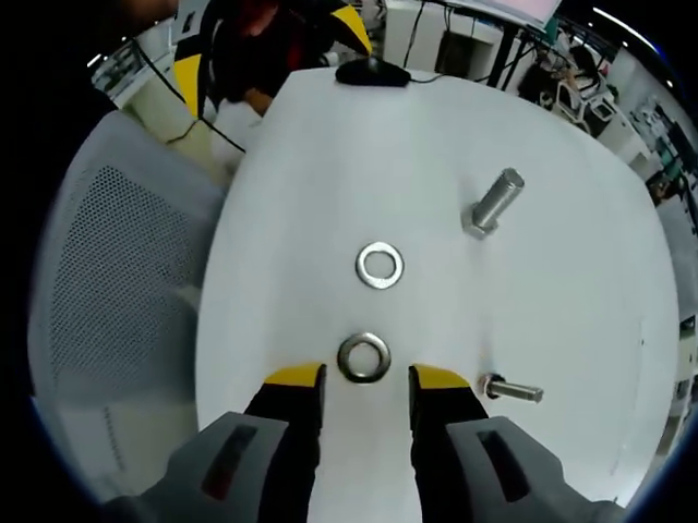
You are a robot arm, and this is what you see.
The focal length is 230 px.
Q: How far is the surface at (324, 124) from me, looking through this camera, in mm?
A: 227 mm
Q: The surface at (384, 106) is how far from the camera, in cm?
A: 24.0 cm
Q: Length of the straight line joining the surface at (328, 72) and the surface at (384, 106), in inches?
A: 6.0 in
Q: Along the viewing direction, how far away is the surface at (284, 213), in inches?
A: 7.4 in
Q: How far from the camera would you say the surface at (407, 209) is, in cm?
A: 18.6 cm
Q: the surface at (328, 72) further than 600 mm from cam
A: no
